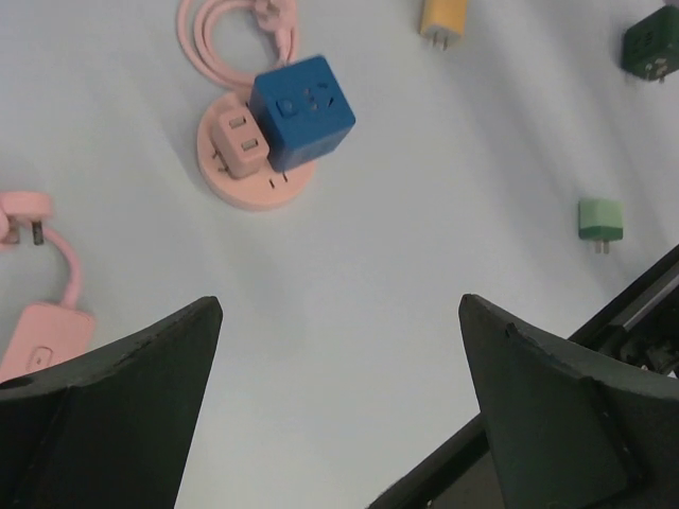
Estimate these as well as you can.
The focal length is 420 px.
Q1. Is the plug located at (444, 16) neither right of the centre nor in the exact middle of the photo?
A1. No

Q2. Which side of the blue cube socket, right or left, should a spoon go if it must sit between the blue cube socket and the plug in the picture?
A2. Right

